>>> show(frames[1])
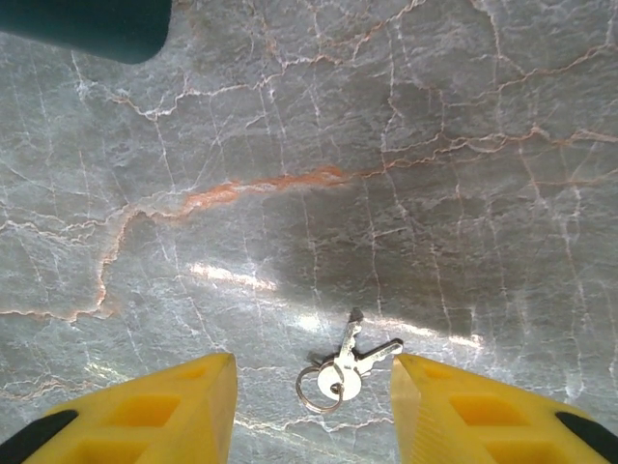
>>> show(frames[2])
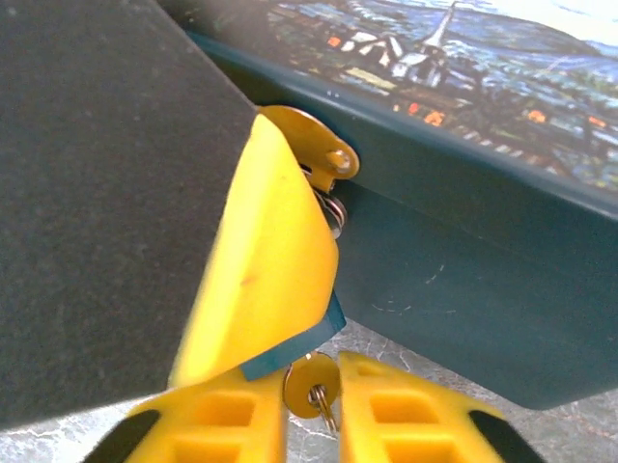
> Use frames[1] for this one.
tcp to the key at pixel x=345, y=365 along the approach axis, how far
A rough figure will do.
2 centimetres
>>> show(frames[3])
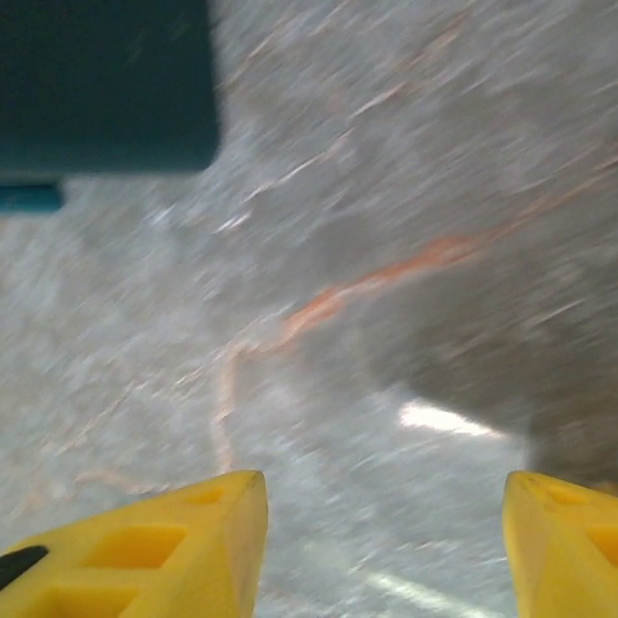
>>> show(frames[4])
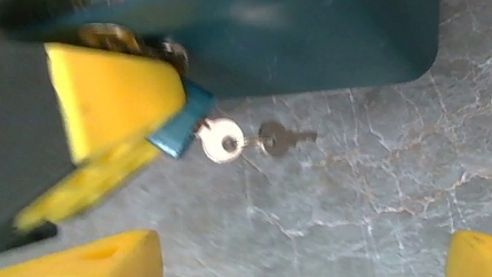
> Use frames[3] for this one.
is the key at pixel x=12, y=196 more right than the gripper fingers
No
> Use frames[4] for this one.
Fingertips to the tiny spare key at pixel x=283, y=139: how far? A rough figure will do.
12 centimetres
